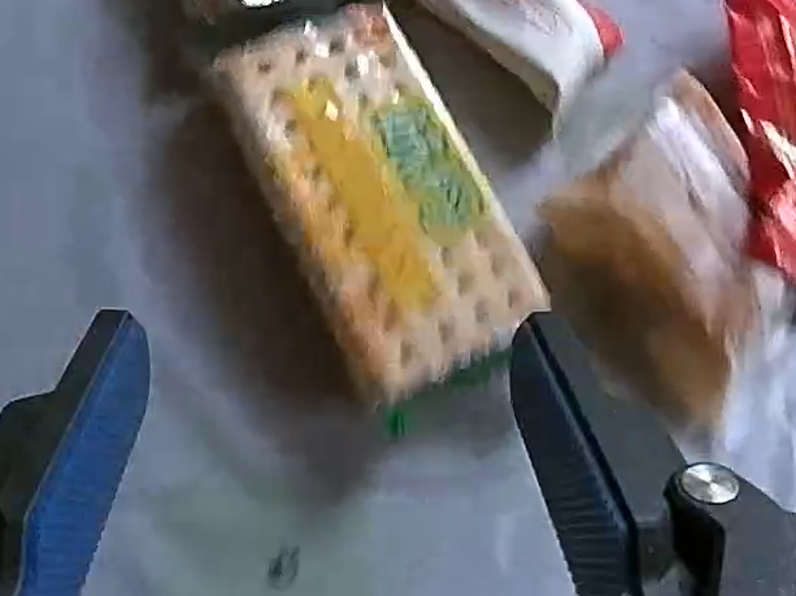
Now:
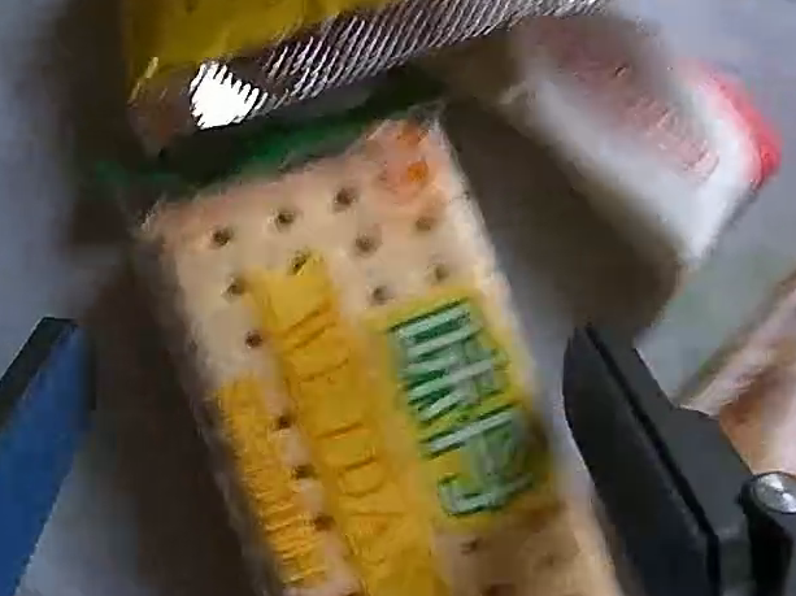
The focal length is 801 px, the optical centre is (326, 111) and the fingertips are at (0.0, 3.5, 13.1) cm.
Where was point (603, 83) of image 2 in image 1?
out of view
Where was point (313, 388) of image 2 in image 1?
[331, 153]
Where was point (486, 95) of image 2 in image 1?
out of view
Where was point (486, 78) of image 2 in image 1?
out of view
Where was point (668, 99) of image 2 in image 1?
[537, 1]
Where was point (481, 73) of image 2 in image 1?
out of view
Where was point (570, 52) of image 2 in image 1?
out of view
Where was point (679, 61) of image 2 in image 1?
out of view
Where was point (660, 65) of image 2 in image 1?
out of view
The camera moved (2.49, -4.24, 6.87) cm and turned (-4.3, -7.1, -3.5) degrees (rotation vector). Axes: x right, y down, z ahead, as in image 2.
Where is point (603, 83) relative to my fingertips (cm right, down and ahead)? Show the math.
Same point in image 1: out of view, so can't triangulate
Depth ≈ 13.6 cm
Right of the camera ≈ 4.9 cm
Down from the camera ≈ -0.5 cm
From the fingertips = (right, down, depth) − fingertips = (4.9, -0.5, 13.6) − (0.0, 3.5, 13.1) = (4.9, -4.0, 0.5) cm
Between the fingers? no
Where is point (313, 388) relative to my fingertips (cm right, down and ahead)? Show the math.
Same point in image 1: (331, 153)
Lens distortion: small
Corrected for the turn = (331, 153) rotated by (4.3, 7.1, 3.5) degrees = (430, 96)
Parallax in y = 96 − 388 = -292 px
Pixels from centre = 96 − 111 = -15 px
Depth = (focal length × move down − pixels from centre × move ahead) ÷ parallax = (801 × (-4.24) − (-15) × 6.87) ÷ (-292) = (-3396.24 − (-103.05)) ÷ (-292) = -3293.19 ÷ (-292) = 11.3 cm
Right of the camera ≈ -0.2 cm
Down from the camera ≈ 4.1 cm
From the fingertips = (right, down, depth) − fingertips = (-0.2, 4.1, 11.3) − (0.0, 3.5, 13.1) = (-0.2, 0.6, -1.8) cm
Between the fingers? yes
